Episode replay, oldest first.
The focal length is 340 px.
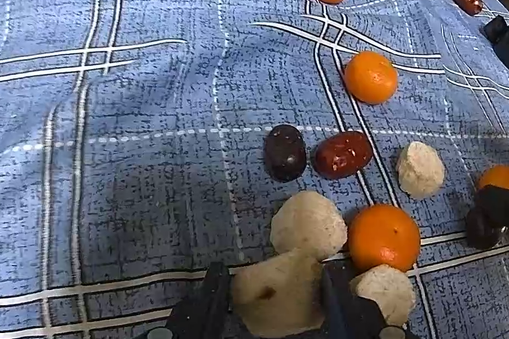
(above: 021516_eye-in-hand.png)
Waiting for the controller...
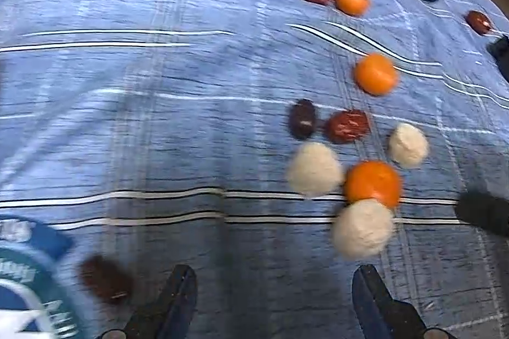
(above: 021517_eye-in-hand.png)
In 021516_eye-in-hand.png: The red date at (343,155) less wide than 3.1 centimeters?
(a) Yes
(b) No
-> (a)
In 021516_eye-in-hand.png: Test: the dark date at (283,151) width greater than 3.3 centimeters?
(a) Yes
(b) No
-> (b)
